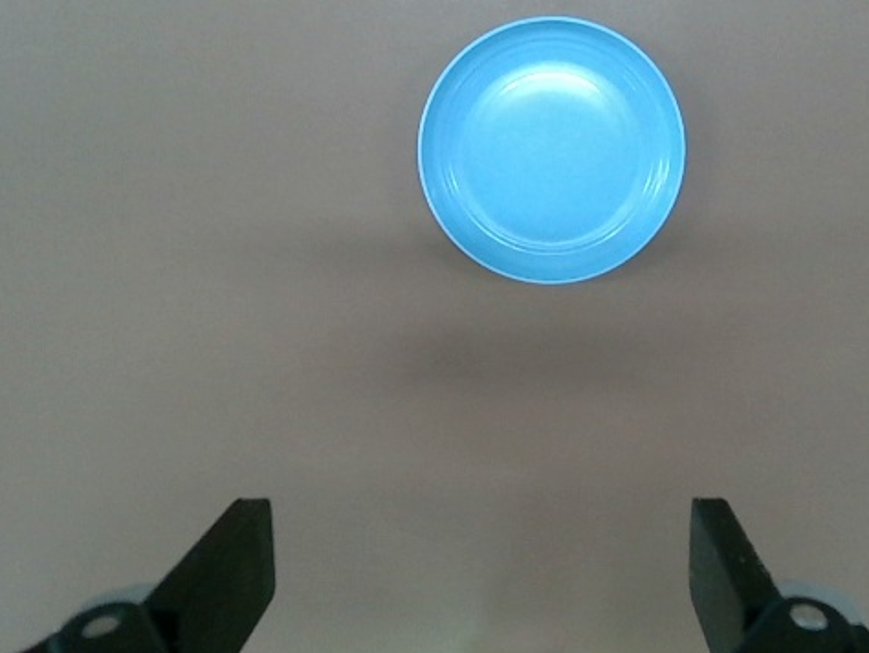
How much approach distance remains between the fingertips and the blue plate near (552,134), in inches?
15.1
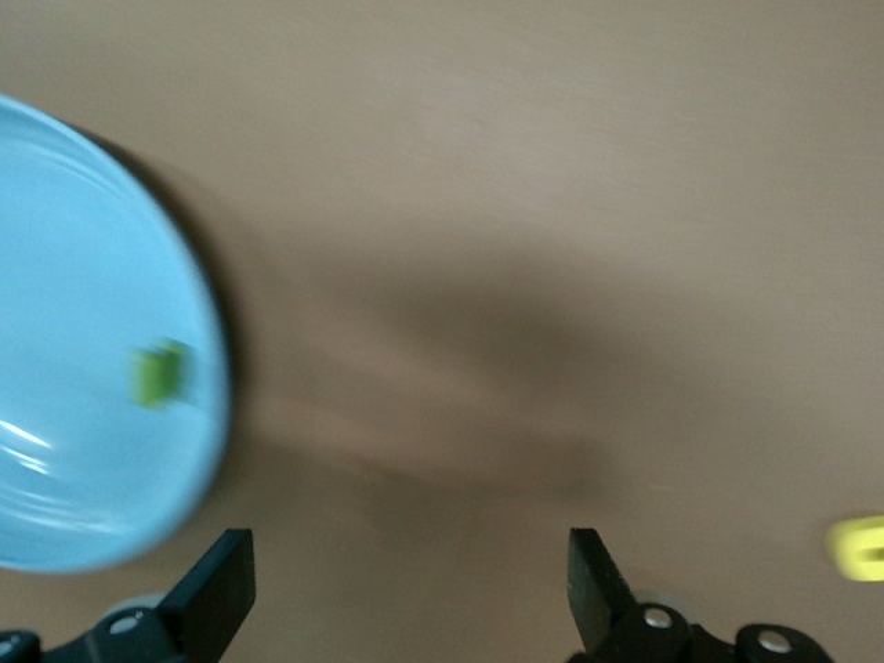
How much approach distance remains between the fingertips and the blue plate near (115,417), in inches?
2.7
